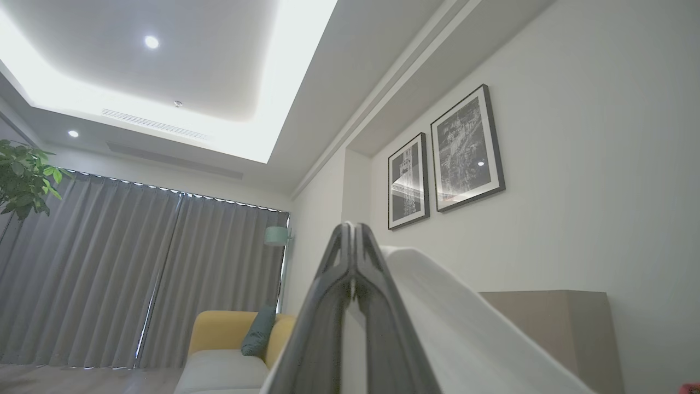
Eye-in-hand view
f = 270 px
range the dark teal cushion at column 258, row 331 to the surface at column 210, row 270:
1.533 m.
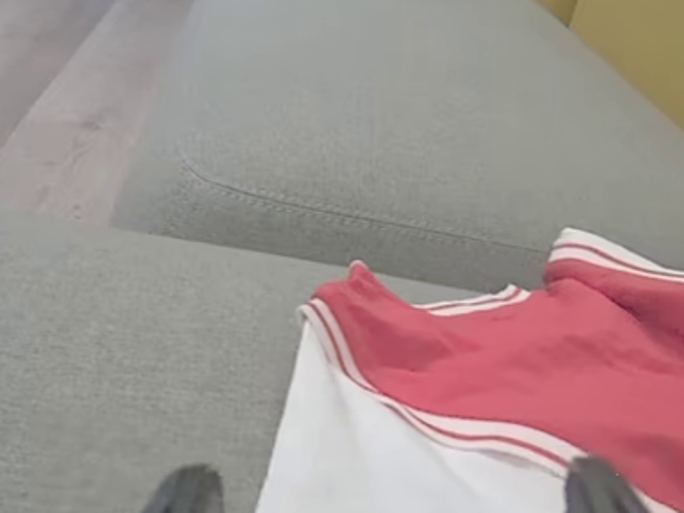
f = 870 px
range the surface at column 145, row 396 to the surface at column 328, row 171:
0.342 m.
